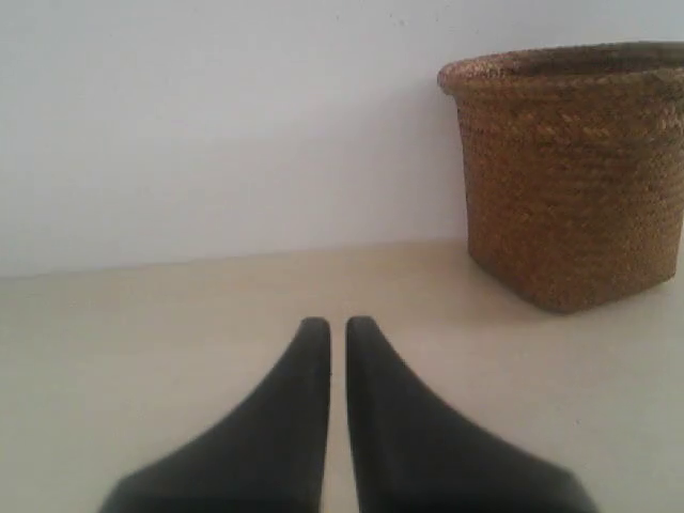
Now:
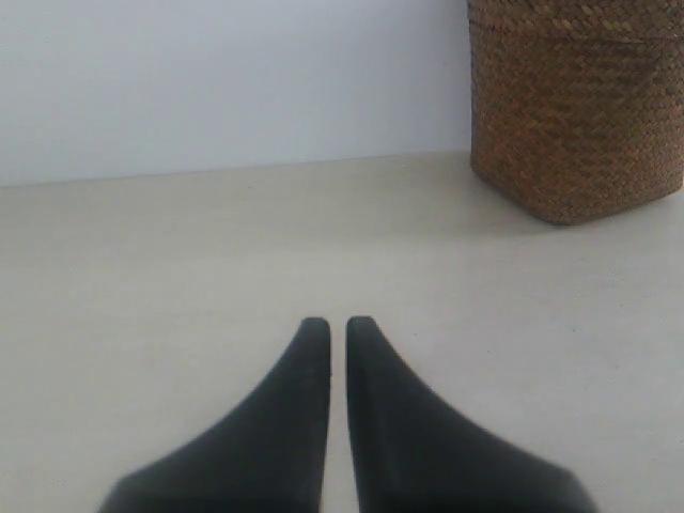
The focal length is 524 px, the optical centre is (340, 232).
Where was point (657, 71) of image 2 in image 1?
[639, 170]
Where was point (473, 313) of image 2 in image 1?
[479, 408]
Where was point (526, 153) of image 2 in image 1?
[520, 244]
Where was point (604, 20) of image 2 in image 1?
[584, 127]
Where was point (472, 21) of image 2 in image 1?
[463, 125]
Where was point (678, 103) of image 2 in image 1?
[662, 198]
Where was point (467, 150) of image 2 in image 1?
[464, 238]
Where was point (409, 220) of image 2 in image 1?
[411, 309]
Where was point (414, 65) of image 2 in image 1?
[409, 160]
